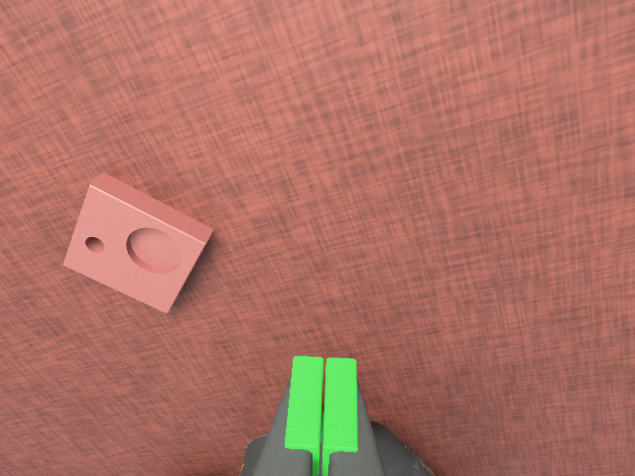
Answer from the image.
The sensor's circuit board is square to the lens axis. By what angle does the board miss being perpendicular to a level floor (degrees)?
56°
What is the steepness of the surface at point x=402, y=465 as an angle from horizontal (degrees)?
82°
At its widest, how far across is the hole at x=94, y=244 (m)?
0.01 meters
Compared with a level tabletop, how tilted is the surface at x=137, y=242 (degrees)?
0°
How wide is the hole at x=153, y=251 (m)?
0.03 meters
